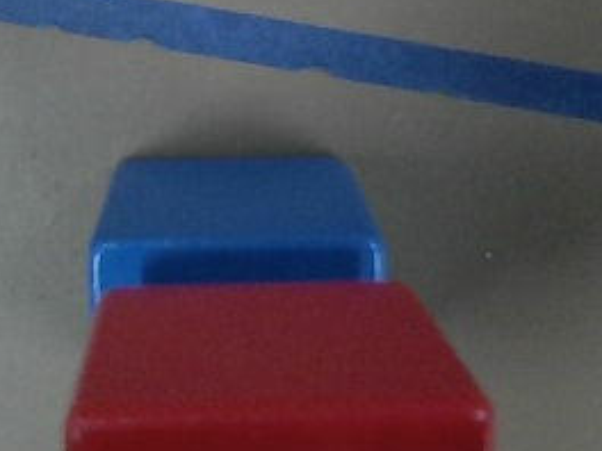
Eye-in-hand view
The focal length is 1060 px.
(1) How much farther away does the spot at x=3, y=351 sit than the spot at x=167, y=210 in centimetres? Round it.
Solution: around 4 cm
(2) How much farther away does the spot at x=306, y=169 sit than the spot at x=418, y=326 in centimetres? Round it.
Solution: around 6 cm
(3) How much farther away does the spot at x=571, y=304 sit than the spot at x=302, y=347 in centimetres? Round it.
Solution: around 9 cm
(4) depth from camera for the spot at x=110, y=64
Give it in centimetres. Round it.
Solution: around 21 cm
